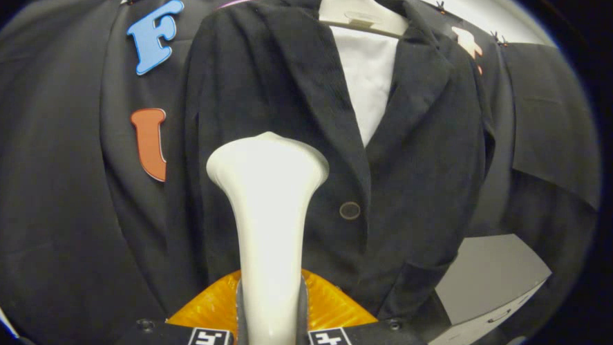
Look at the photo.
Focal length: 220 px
Operator: Give the 3D distance separating the button at [350, 210] and the point at [437, 81].
Robot: Around 19.3 cm
Operator: Camera distance of the garment steamer at [269, 206]?
Robot: Around 11.9 cm
Operator: What distance is the jacket at [413, 158] from the camera at?
Robot: Around 21.9 cm
Operator: How far away from the viewer does the point at [348, 193] sit?
Robot: Around 20.9 cm
Operator: nearer the camera? the point at [236, 285] or the button at [350, 210]
Robot: The point at [236, 285]
